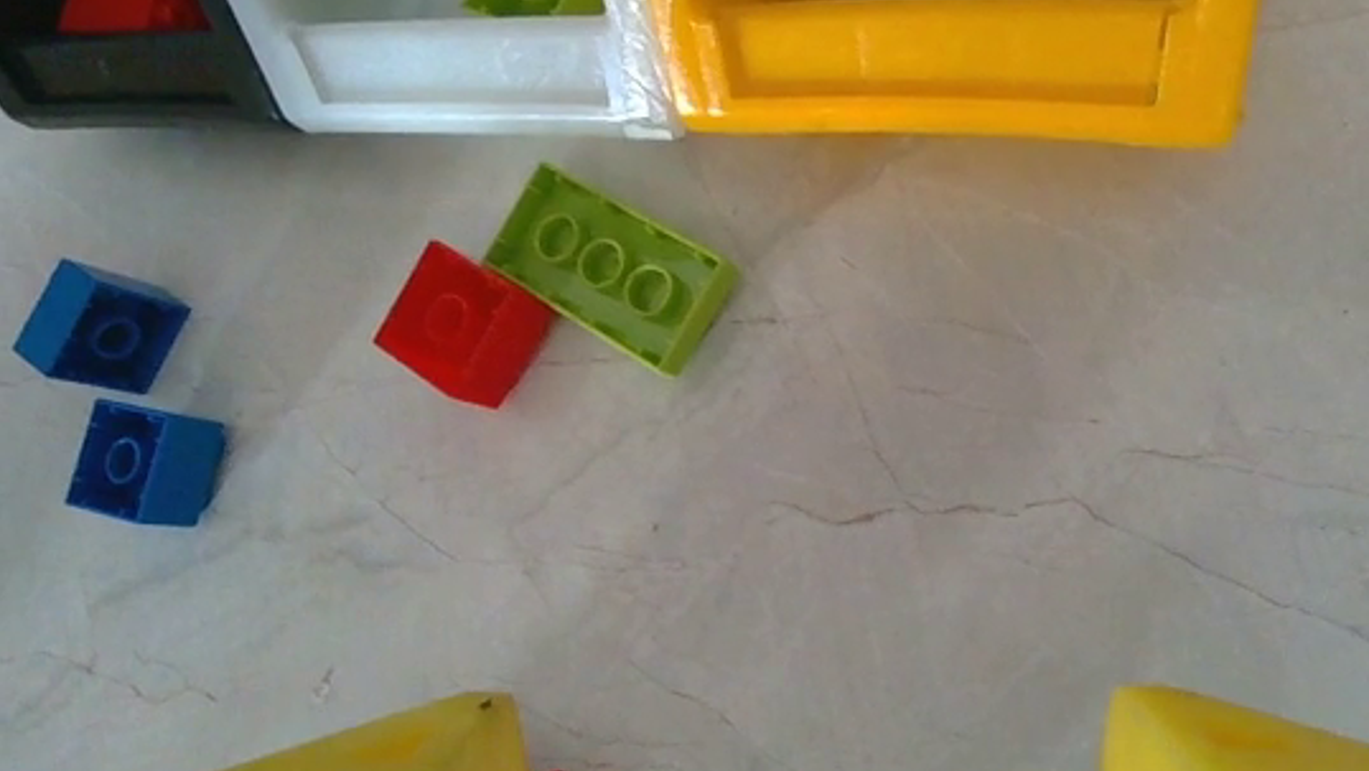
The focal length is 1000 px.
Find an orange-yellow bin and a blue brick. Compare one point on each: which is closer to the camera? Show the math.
Orange-yellow bin: at (1123, 44), depth ~ 18.9 cm
Blue brick: at (100, 329), depth ~ 29.5 cm
Compare the depths: 18.9 < 29.5
Closer to the camera: orange-yellow bin
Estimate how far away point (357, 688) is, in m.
0.27
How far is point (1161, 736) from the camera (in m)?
0.08
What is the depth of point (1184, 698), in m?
0.09
